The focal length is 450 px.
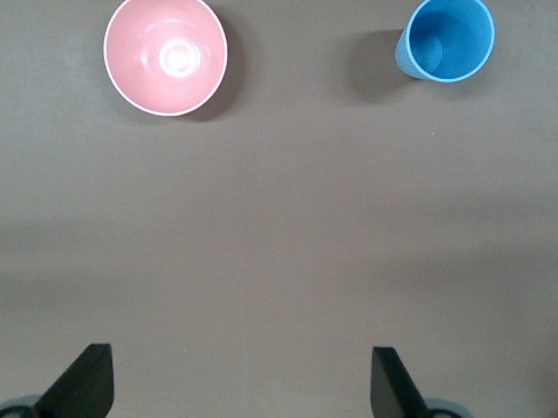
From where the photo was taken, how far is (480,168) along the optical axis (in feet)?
1.771

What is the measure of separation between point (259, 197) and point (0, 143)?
1.103 feet

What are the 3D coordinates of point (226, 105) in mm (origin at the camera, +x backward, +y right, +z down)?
(-535, -64, -126)

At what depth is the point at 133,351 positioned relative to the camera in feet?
1.974

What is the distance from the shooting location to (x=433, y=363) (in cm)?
59.0

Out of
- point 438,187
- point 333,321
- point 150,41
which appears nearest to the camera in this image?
point 150,41

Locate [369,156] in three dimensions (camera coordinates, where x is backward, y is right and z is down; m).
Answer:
(-0.541, 0.110, -0.065)

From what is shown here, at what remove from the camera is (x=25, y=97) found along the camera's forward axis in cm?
54.2

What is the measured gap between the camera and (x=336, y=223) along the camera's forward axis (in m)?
0.559

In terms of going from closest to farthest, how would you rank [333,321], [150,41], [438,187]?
[150,41] → [438,187] → [333,321]

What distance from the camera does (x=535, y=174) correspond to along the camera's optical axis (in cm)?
53.9

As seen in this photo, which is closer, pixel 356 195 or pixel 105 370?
pixel 105 370

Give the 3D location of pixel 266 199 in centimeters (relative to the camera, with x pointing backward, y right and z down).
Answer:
(-55.6, -1.6, -1.2)

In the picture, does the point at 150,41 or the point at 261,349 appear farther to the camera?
the point at 261,349

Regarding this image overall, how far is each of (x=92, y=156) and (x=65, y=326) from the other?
0.236m

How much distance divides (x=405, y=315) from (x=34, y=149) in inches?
20.42

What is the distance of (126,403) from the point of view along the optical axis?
0.617 meters

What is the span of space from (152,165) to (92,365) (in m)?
0.442

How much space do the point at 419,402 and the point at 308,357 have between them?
499 mm

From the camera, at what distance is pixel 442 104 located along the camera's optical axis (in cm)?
52.7

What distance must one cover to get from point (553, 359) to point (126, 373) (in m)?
0.569

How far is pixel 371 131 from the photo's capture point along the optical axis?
21.07 inches

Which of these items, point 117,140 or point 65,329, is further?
point 65,329
